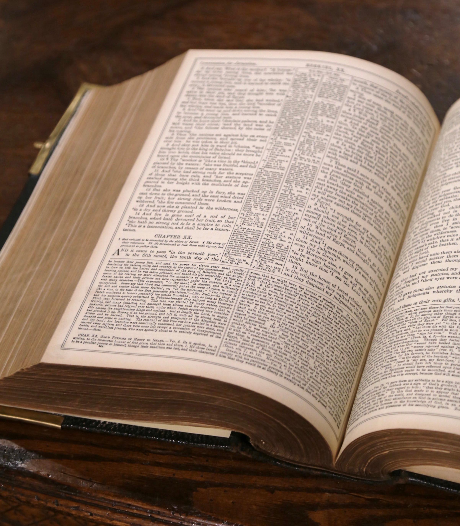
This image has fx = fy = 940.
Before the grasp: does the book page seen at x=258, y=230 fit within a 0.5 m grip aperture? Yes
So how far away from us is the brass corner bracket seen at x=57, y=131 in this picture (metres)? Around 0.698 m
